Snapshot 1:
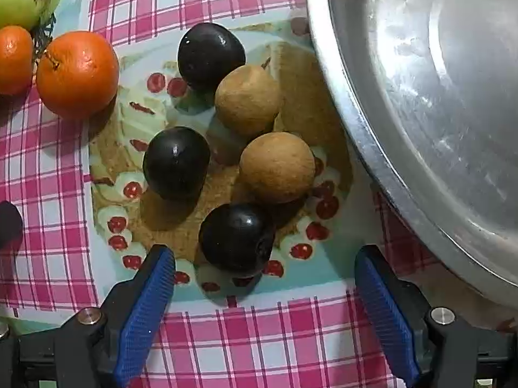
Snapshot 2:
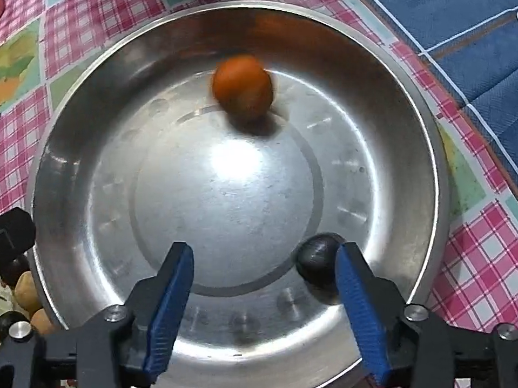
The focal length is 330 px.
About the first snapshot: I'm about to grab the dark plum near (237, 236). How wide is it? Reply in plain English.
roughly 27 millimeters
